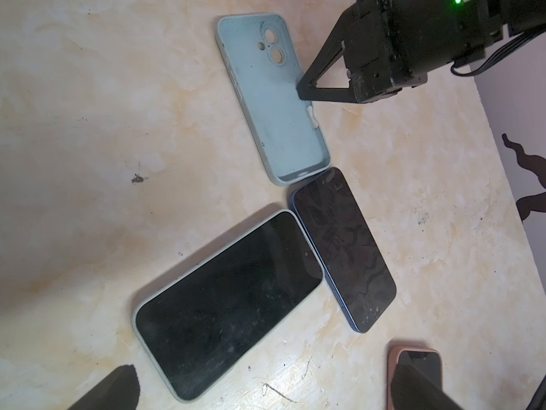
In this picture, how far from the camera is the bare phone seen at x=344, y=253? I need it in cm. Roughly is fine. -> approximately 26cm
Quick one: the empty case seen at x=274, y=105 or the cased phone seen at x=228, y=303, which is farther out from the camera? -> the empty case
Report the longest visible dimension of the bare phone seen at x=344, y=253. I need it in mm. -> approximately 148mm
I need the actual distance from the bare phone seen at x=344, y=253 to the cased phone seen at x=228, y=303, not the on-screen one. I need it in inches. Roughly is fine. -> approximately 5in
